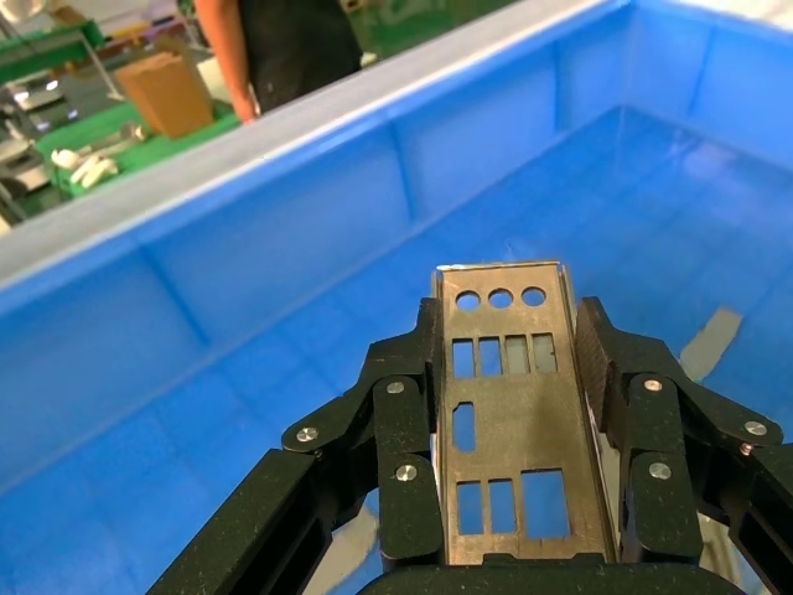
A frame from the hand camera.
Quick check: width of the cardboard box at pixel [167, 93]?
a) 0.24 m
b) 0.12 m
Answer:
a
